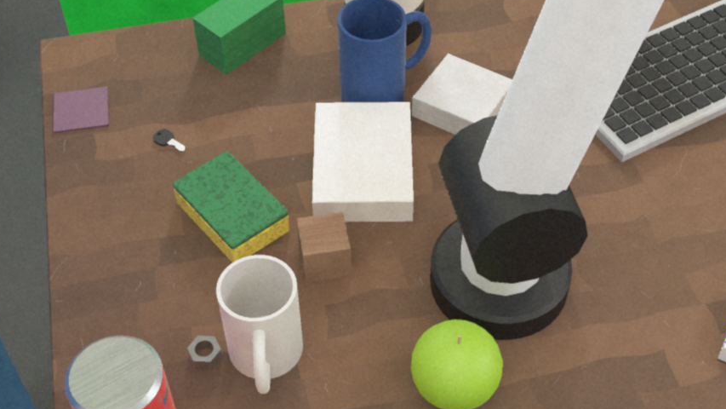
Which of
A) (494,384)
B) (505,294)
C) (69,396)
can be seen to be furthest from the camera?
(505,294)

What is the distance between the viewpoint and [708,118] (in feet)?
3.720

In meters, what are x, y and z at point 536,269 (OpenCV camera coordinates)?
(0.144, 0.054, 0.914)

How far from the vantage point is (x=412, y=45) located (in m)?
1.216

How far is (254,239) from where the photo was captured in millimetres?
1024

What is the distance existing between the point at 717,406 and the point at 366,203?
36.1 cm

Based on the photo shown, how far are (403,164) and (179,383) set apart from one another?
0.980 ft

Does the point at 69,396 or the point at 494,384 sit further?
the point at 494,384

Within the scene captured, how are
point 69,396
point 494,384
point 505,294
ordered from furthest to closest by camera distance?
point 505,294 > point 494,384 > point 69,396

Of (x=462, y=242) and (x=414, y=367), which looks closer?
(x=414, y=367)

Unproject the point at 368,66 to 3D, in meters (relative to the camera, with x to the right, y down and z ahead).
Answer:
(0.006, -0.137, 1.088)

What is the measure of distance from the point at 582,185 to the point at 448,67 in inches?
7.47

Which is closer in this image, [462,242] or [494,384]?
[494,384]

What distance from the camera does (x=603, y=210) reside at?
3.503ft

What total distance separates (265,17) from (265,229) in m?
0.276

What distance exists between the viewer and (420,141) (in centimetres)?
112.6

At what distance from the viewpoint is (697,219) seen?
3.475 ft

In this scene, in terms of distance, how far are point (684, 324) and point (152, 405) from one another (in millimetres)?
475

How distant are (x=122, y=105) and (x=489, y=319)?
0.468 metres

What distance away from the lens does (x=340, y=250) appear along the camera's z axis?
0.988m

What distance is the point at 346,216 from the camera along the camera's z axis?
1056 millimetres

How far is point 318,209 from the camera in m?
1.046

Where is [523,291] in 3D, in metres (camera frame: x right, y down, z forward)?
(0.141, 0.077, 0.966)
